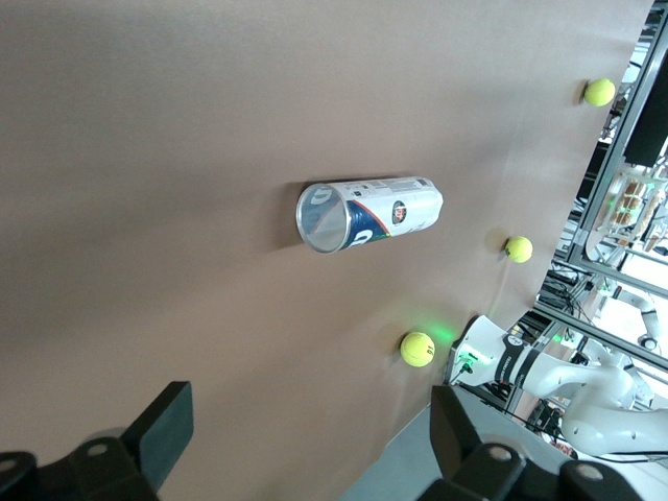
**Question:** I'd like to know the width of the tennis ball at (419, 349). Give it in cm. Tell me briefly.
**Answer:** The tennis ball at (419, 349): about 6.6 centimetres.

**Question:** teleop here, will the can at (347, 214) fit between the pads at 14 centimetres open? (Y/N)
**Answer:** Y.

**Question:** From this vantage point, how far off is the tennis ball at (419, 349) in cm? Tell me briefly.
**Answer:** 77.6 centimetres, roughly.

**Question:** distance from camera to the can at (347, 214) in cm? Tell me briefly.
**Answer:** 41.4 centimetres.

